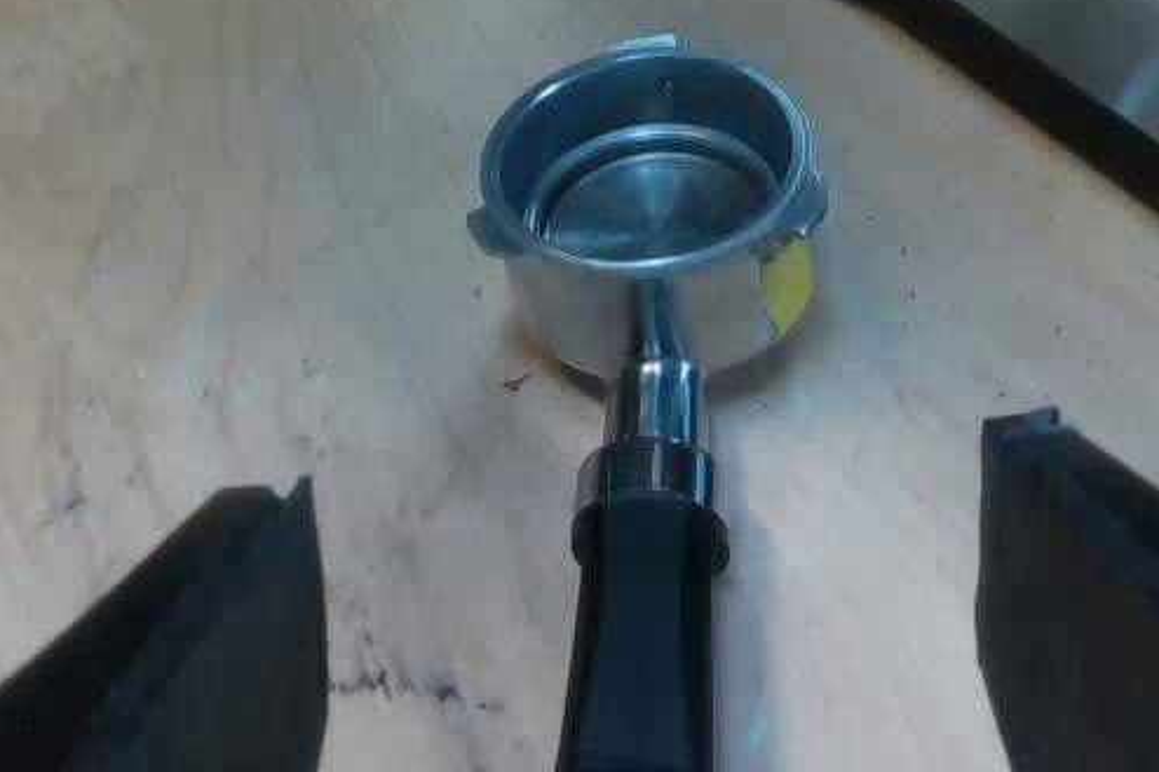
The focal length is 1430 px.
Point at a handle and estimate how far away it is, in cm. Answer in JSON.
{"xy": [653, 550], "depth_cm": 22.1}
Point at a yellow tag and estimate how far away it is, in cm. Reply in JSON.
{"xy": [789, 268], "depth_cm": 24.6}
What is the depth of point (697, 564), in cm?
22.1
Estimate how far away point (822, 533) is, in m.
0.249
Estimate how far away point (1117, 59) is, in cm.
26.9
